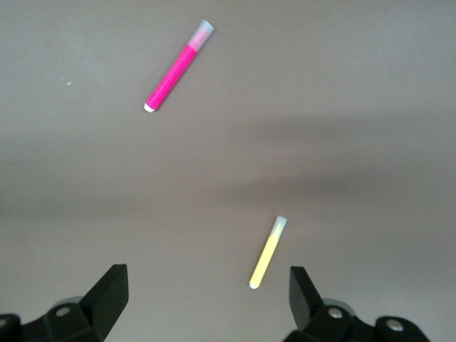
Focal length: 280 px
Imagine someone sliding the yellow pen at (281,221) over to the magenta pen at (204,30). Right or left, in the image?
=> left
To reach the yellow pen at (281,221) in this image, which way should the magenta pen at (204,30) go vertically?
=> down
